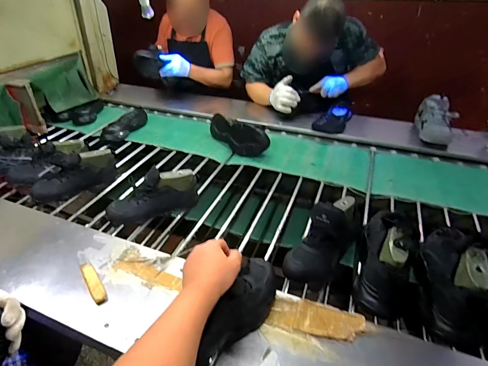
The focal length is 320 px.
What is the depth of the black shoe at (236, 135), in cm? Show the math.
Edge pixels: (210, 125), (269, 145)
Physical size across the view ≈ 24.2 cm
Apparent size = √((269 − 210)² + (145 − 125)²) = 62 px
Distance from the camera = focal length × physical size / apparent size = 320 × 24.2 / 62 = 124.9 cm
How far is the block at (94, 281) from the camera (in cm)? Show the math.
Edge pixels: (84, 263), (103, 303)
Physical size across the view ≈ 9.5 cm
Apparent size = √((103 − 84)² + (303 − 263)²) = 44 px
Distance from the camera = focal length × physical size / apparent size = 320 × 9.5 / 44 = 69.1 cm
